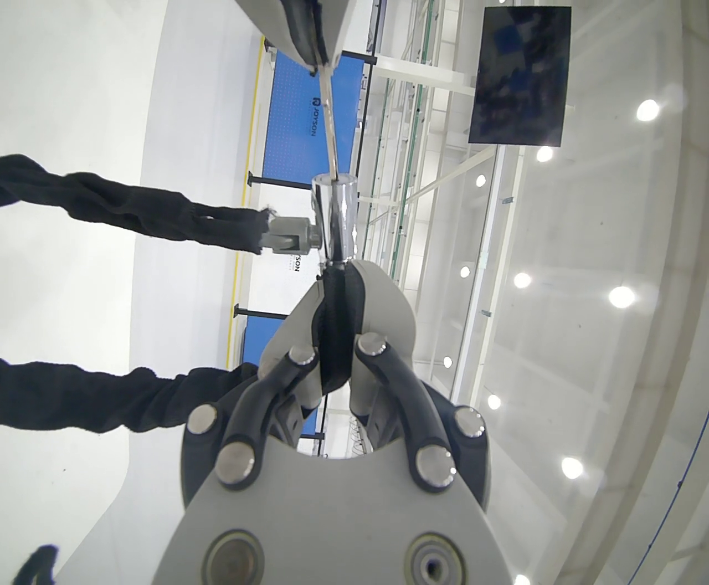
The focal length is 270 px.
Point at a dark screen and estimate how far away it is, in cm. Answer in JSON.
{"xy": [521, 74], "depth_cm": 243.7}
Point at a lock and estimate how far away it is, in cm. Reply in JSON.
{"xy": [333, 215], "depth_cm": 10.3}
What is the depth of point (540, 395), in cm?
375.4
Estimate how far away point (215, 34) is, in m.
1.56
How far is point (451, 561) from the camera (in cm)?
4.6
